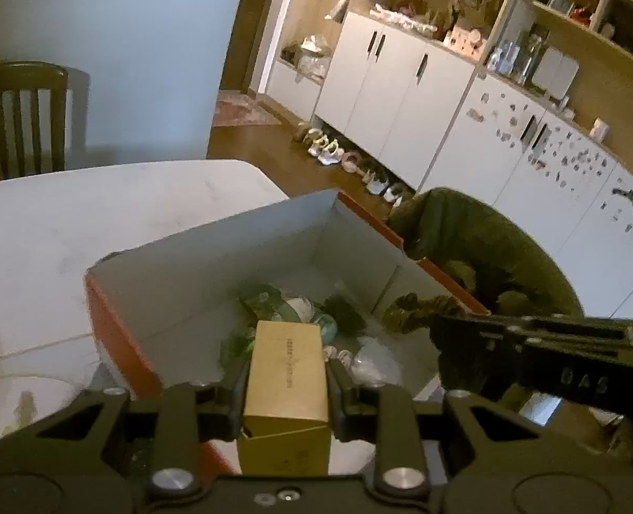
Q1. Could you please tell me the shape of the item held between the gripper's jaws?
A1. A rectangular box shape

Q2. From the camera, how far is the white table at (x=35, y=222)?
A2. Approximately 1.3 feet

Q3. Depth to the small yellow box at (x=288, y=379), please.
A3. Approximately 0.4 feet

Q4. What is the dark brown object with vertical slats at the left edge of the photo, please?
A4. It is a wooden chair.

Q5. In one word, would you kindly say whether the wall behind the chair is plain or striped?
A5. Plain

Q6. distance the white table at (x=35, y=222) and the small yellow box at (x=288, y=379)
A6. Approximately 1.4 feet

